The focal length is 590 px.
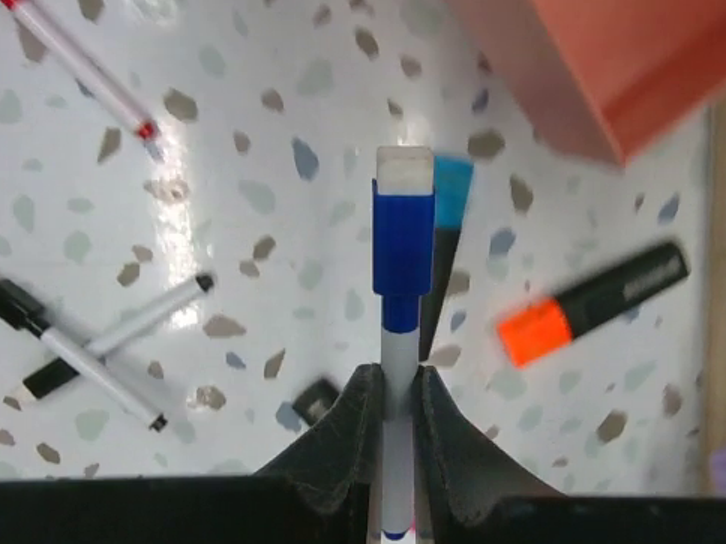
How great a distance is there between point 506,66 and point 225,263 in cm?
16.5

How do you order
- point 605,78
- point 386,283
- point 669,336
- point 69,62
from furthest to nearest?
1. point 669,336
2. point 69,62
3. point 605,78
4. point 386,283

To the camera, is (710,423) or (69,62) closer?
(69,62)

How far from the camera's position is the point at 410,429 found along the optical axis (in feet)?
0.45

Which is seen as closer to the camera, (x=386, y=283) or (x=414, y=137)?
(x=386, y=283)

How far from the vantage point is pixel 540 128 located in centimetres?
21.0

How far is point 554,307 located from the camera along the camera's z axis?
298 mm

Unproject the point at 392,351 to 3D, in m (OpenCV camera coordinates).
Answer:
(0.007, 0.018, 0.135)

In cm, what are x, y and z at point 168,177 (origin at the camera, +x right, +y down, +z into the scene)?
(-9.2, -4.4, 28.9)

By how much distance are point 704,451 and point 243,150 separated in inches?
12.09

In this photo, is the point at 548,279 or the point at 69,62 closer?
the point at 69,62

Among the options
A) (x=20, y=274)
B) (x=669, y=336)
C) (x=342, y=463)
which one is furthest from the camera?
(x=669, y=336)

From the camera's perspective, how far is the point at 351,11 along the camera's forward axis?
0.28 metres

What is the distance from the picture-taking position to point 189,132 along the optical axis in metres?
0.29

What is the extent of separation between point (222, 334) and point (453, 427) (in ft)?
0.74

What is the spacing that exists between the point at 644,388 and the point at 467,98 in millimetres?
190

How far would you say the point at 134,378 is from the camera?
0.31 m

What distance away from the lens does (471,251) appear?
0.30 m

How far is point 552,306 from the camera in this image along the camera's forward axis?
29.9cm

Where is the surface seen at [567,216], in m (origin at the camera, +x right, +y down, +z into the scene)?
(0.106, -0.029, 0.301)

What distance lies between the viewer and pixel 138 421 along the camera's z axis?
1.030ft

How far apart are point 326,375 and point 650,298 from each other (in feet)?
0.58

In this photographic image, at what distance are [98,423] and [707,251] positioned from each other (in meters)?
0.34
